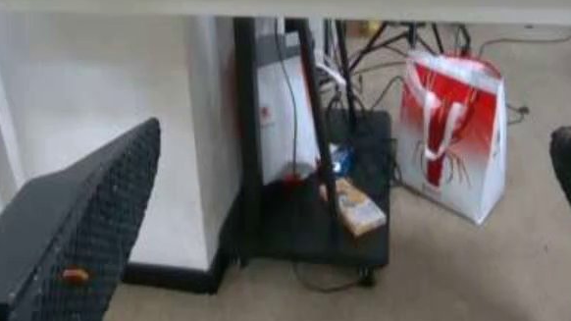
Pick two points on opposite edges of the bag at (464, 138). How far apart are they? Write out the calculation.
True size ≈ 31.1 cm
Edge pixels: (399, 132), (505, 143)
Size in pixels = √((505 − 399)² + (143 − 132)²) = 107 px
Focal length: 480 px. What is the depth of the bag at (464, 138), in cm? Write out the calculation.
Depth = focal length × true size / size in pixels = 480 × 31.1 / 107 = 139.5 cm
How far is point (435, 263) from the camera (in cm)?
121.2
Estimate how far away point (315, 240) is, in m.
1.170
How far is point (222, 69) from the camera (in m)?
1.145
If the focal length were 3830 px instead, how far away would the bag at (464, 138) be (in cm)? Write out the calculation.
Depth = focal length × true size / size in pixels = 3830 × 31.1 / 107 = 1113.2 cm
